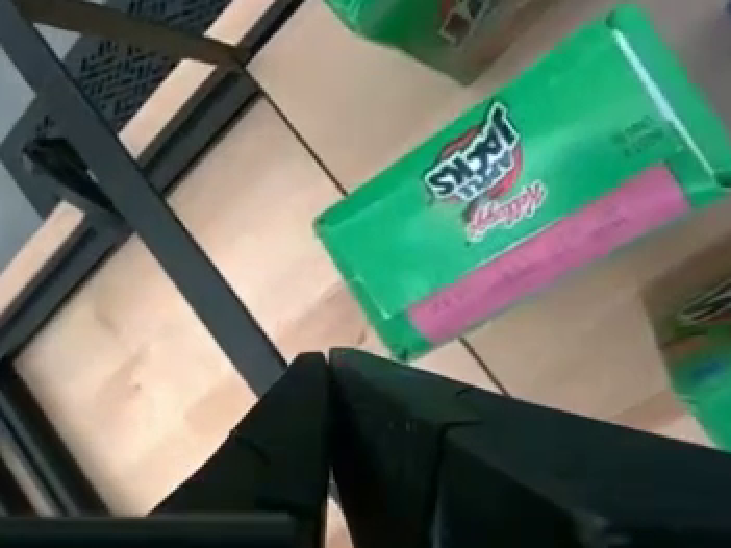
[request] hey which is further back, the spot at column 430, row 338 or the spot at column 73, row 286
[reply] The spot at column 73, row 286
[request] hey which is further back, the spot at column 263, row 198 or the spot at column 480, row 36
[reply] The spot at column 263, row 198
[request] hey which is further back, the spot at column 240, row 365 or the spot at column 288, row 465
[reply] The spot at column 240, row 365
[request] From the camera, how far is the spot at column 298, row 221? No need to be exact.
[reply] Around 13 in
[request] Distance from the spot at column 240, row 365 to the spot at column 480, row 36? No need to be exact.
[reply] Around 5 in
[request] What distance separates the spot at column 288, row 465 from the spot at column 73, row 286? No need to be exact.
[reply] Around 14 in
[request] I need the actual distance from the spot at column 298, row 221 to the spot at column 430, row 338, not the on-screen one. No need to be exact.
[reply] Around 8 in
